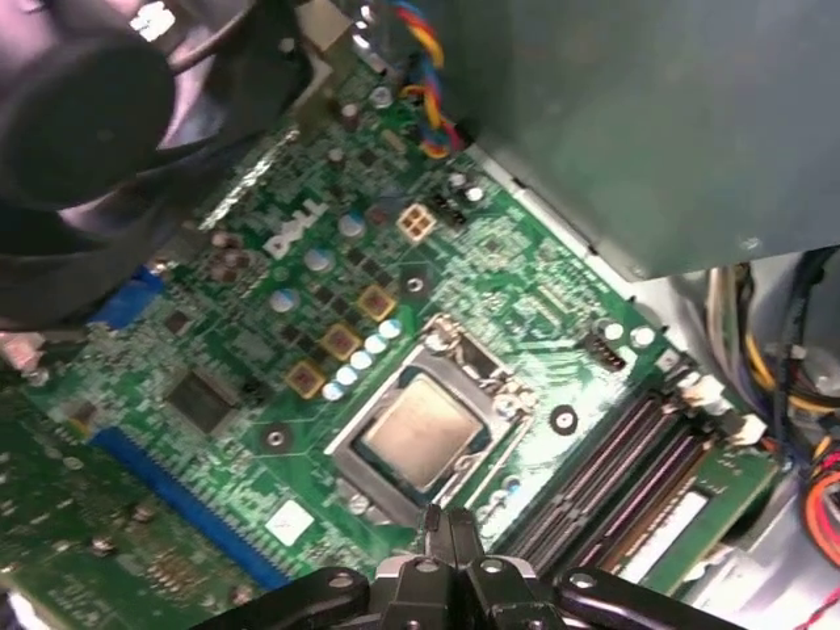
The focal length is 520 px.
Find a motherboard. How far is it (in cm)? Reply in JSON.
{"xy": [372, 341], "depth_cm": 18.5}
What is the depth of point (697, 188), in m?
0.129
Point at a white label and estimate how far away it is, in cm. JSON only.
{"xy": [290, 521], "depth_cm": 19.0}
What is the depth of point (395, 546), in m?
0.191
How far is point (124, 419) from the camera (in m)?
0.187
